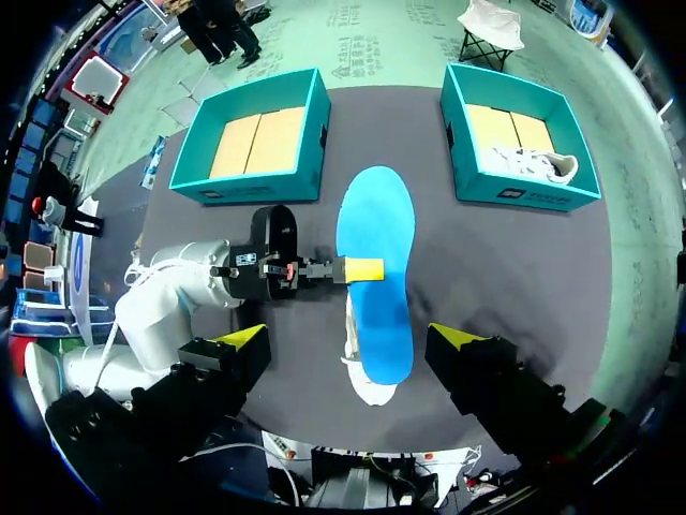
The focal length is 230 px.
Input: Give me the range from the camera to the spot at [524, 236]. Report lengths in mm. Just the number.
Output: 411
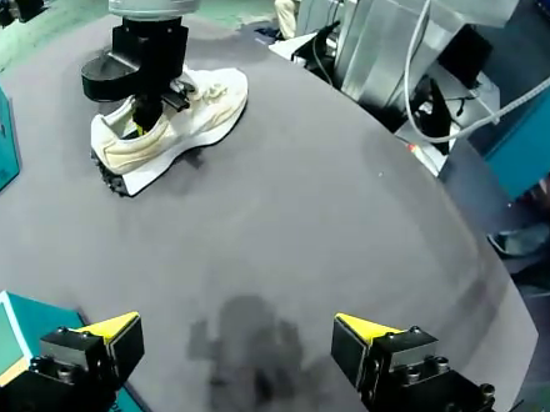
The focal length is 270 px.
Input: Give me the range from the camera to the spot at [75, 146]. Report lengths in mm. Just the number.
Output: 368
